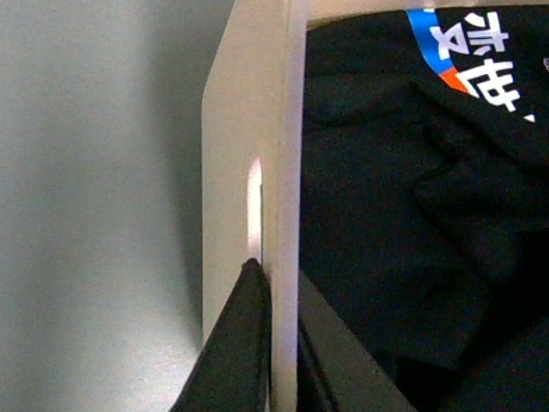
1. Depth reading at the black T-shirt at (491,252)?
0.276 m
2. Depth reading at the spot at (366,151)?
0.278 m
3. Depth reading at the spot at (11,120)?
0.317 m
4. Depth reading at the spot at (130,233)?
0.326 m
5. Depth reading at the spot at (134,224)?
0.327 m
6. Depth reading at the spot at (166,231)?
0.330 m
7. Compute the depth of the spot at (382,204) in camera coordinates.
0.277 m
8. Estimate the distance from the camera to the spot at (345,203).
0.273 m
